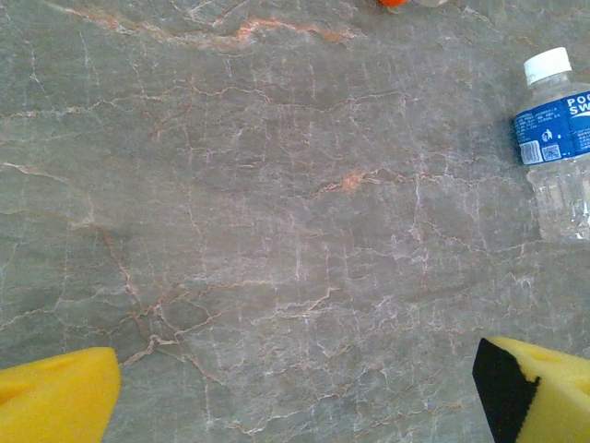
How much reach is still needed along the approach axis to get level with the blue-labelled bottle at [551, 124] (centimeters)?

About 23.0 cm.

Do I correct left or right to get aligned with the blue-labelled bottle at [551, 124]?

Right.

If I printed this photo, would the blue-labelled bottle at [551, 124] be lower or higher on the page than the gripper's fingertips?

Higher.

